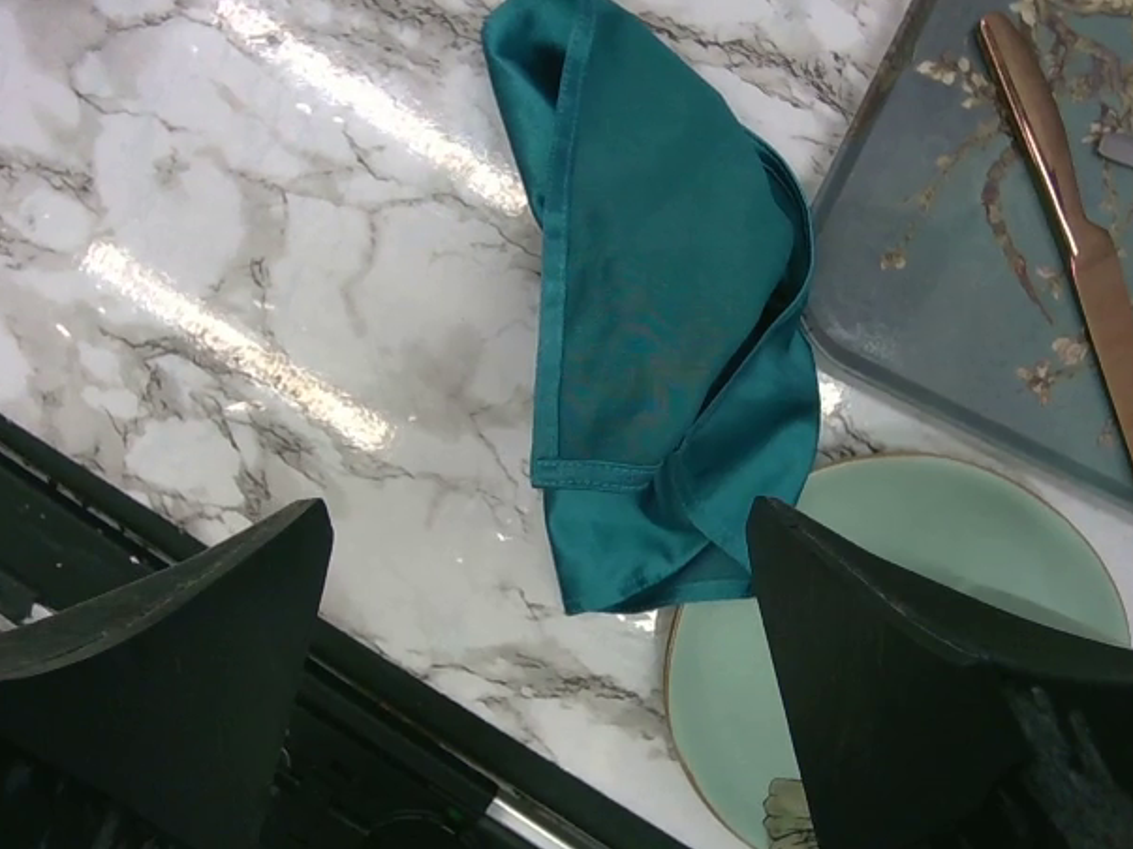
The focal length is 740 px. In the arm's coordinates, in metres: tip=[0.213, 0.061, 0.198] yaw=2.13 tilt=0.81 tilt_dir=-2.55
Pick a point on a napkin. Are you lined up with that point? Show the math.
Napkin: at (675, 367)
Spot straight below the gripper: (554, 461)
Gap right in the image ≈ 0.039 m
Gap up in the image ≈ 0.029 m
Image right, in the arm's axes = (cos(yaw), sin(yaw)) = (cos(2.13), sin(2.13)) = (-0.531, 0.848)
Image up, in the arm's axes = (-sin(yaw), cos(yaw)) = (-0.848, -0.531)
Move = gap right × image right + gap up × image up = 0.039 × (-0.531, 0.848) + 0.029 × (-0.848, -0.531) = (-0.045, 0.018) m
Target = tip + move = (0.213, 0.061) + (-0.045, 0.018) = (0.168, 0.079) m
Length of the move = √((-0.045)² + 0.018²) = 0.048 m
Lined up (within 0.02 m)? 0.048 ≥ 0.02, so no
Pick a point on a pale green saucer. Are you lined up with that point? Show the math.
Pale green saucer: at (942, 517)
Spot straight below the gripper: (554, 461)
Gap right in the image ≈ 0.163 m
Gap up in the image ≈ -0.037 m
Image right, in the arm's axes = (cos(yaw), sin(yaw)) = (cos(2.13), sin(2.13)) = (-0.531, 0.848)
Image up, in the arm's axes = (-sin(yaw), cos(yaw)) = (-0.848, -0.531)
Move = gap right × image right + gap up × image up = 0.163 × (-0.531, 0.848) + (-0.037) × (-0.848, -0.531) = (-0.055, 0.158) m
Target = tip + move = (0.213, 0.061) + (-0.055, 0.158) = (0.158, 0.219) m
Length of the move = √((-0.055)² + 0.158²) = 0.167 m
Lined up (within 0.02 m)? 0.167 ≥ 0.02, so no
